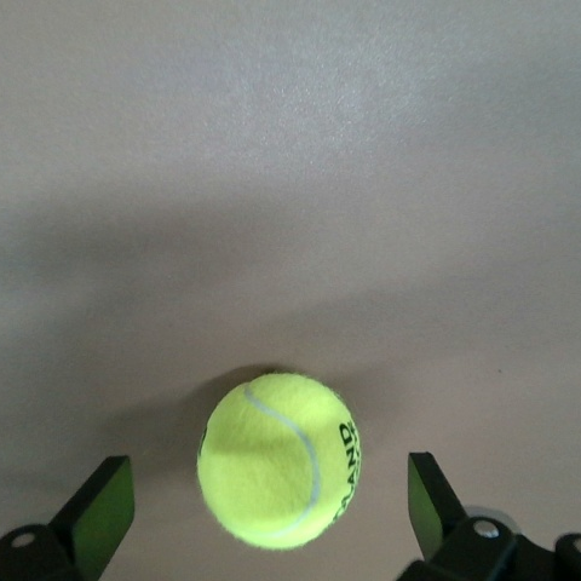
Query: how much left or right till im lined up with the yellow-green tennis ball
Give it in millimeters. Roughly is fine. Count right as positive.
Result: +3
